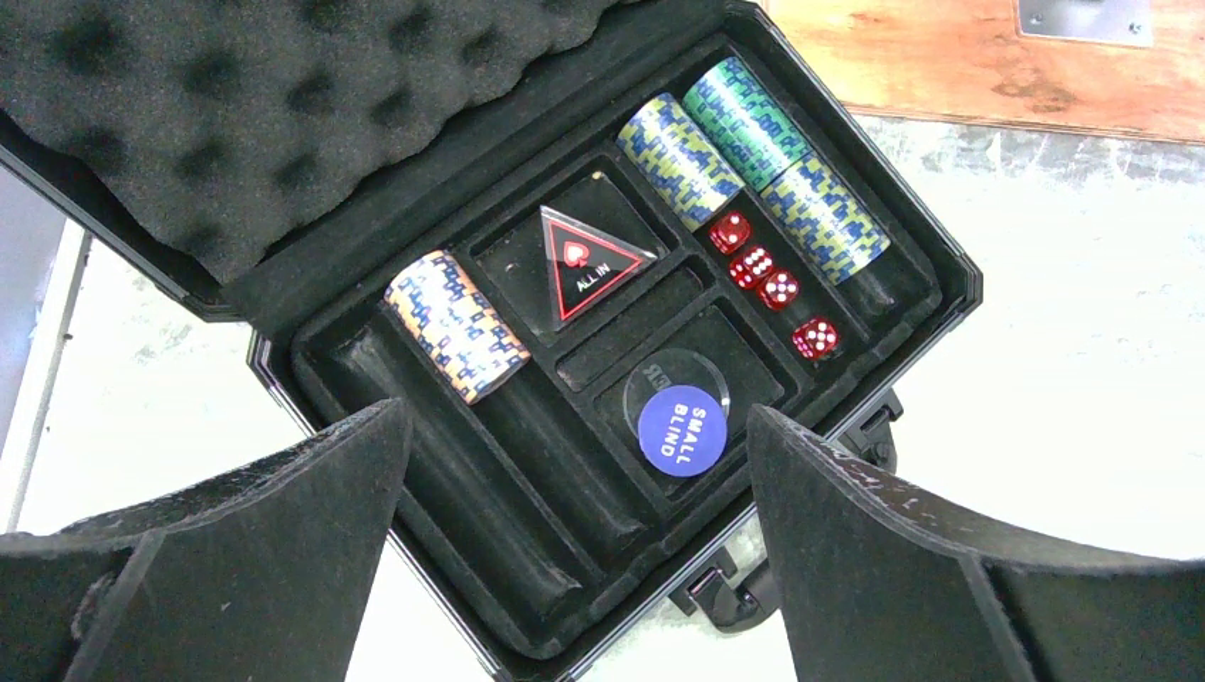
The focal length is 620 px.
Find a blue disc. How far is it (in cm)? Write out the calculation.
Location: (684, 422)
Edge pixels: (682, 385), (682, 476)
Size in pixels = 476 - 385 = 91 px
True size ≈ 4.7 cm
Depth = focal length * true size / size in pixels = 620 * 4.7 / 91 = 32.0 cm
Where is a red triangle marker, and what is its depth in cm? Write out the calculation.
Location: (596, 262)
Edge pixels: (548, 268), (654, 255)
Size in pixels = sqrt((654 - 548)^2 + (268 - 255)^2) = 107 px
True size ≈ 5.9 cm
Depth = focal length * true size / size in pixels = 620 * 5.9 / 107 = 34.2 cm
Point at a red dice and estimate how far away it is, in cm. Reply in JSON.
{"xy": [817, 337], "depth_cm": 33.6}
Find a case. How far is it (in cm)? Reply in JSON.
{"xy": [550, 536], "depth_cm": 31.1}
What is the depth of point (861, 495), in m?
0.089
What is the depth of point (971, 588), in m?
0.060
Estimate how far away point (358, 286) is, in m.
0.294
